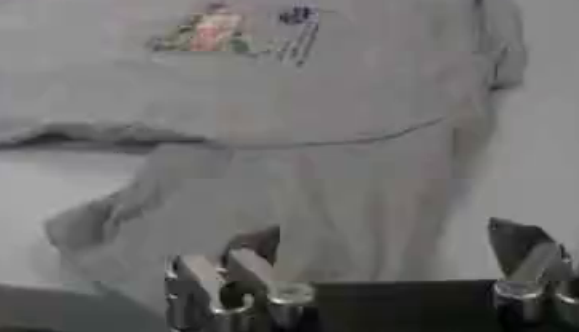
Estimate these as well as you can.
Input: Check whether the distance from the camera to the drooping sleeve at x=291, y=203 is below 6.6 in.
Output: no
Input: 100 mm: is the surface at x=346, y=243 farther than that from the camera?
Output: yes
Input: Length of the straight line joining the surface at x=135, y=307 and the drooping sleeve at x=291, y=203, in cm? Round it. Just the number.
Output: 8
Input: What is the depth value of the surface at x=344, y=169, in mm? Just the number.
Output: 302
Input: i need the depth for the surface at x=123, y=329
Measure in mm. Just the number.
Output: 255
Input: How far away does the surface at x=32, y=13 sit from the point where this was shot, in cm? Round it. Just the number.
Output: 60
